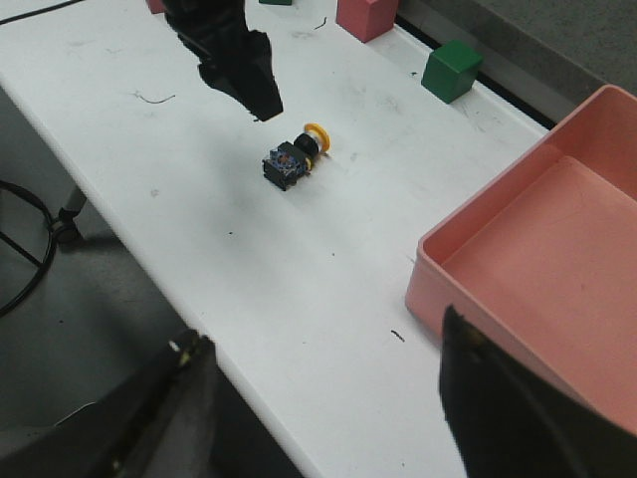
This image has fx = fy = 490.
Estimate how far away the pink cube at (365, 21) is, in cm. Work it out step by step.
Physical size ≈ 7.9 cm
Edges: (336, 21), (393, 21)
Size in the image = 393 - 336 = 57 px
Distance from the camera = focal length · physical size / size in the image = 490 · 7.9 / 57 = 67.9 cm
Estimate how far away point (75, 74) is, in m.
0.60
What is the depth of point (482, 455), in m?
0.09
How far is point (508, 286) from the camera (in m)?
0.48
